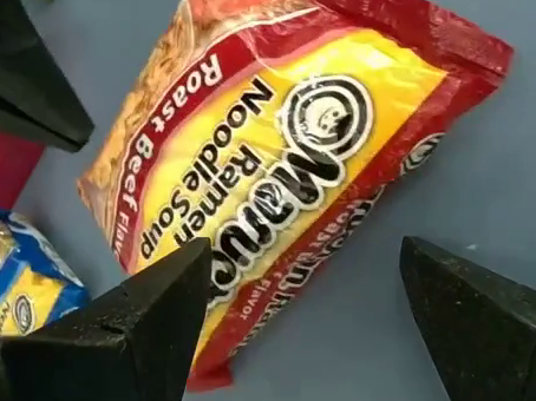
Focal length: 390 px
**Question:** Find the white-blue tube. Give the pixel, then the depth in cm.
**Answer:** not in view

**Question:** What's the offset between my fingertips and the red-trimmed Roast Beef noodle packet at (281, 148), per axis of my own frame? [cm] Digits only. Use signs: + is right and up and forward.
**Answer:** -1.0, 2.9, 1.0

